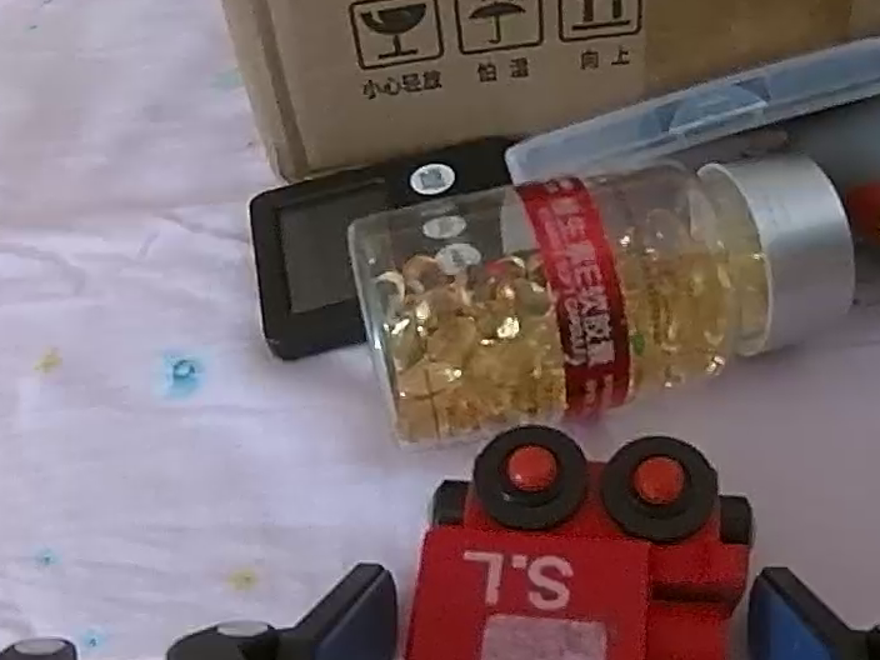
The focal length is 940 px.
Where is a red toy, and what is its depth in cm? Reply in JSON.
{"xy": [571, 605], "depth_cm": 13.0}
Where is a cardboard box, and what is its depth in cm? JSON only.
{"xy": [398, 18], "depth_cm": 19.9}
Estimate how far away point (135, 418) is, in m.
0.186
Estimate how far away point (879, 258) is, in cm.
21.5
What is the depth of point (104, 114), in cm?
25.3
